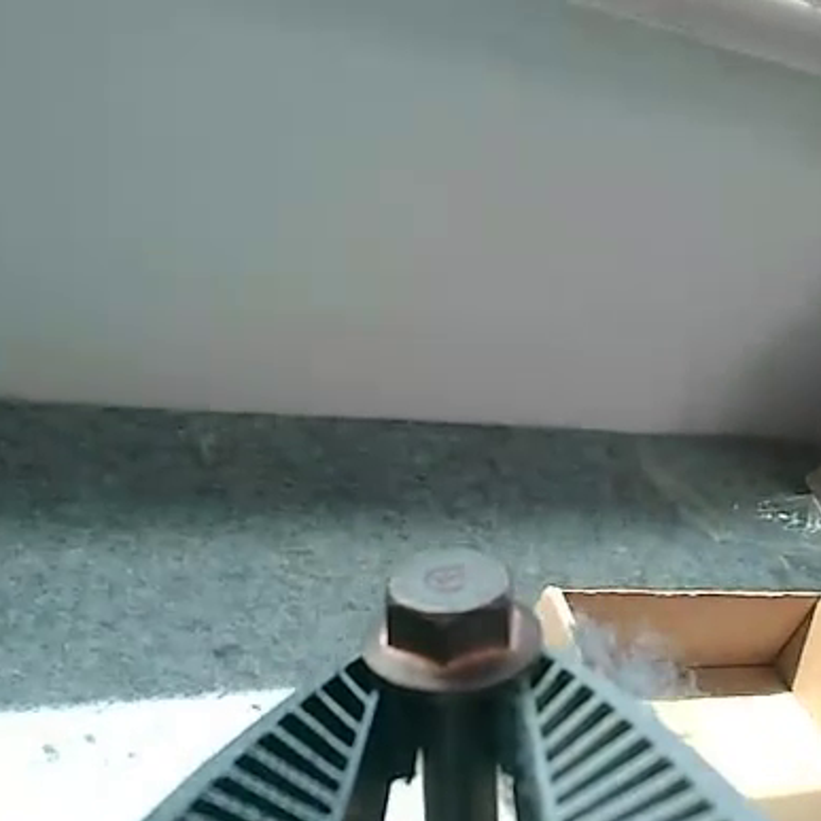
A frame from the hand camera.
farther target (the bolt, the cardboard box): the cardboard box
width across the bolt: 15 mm
